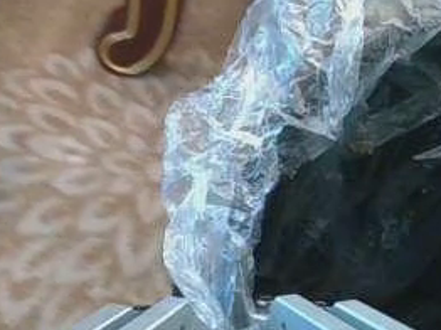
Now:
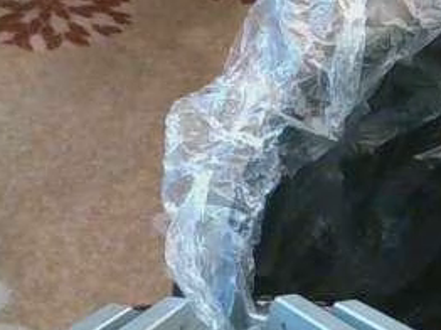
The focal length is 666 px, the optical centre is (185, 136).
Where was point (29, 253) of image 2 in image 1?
out of view
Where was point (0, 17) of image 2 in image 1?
out of view
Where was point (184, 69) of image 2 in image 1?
out of view
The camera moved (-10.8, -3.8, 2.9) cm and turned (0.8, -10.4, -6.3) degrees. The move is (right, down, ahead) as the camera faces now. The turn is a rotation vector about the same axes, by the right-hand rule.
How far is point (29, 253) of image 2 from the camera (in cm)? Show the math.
Match in image 1: out of view, so can't triangulate
Depth ≈ 59.8 cm
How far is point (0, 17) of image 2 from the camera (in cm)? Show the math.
Match in image 1: out of view, so can't triangulate
Depth ≈ 84.6 cm
